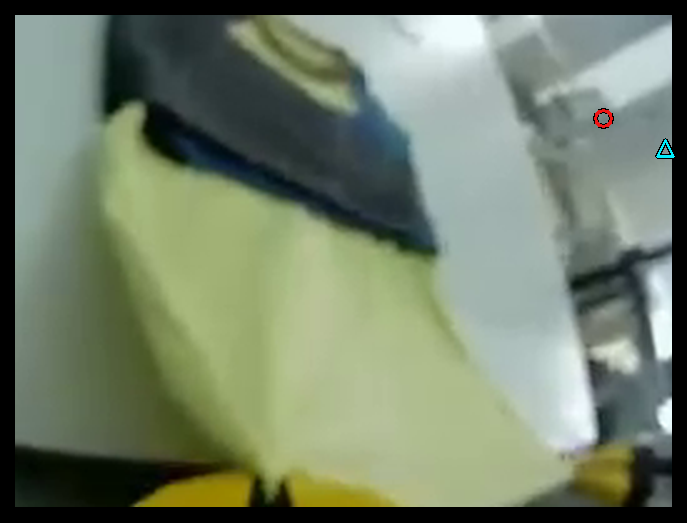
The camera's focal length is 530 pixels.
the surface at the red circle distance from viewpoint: 408 cm
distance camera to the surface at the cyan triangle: 416 cm
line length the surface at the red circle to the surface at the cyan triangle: 76 cm
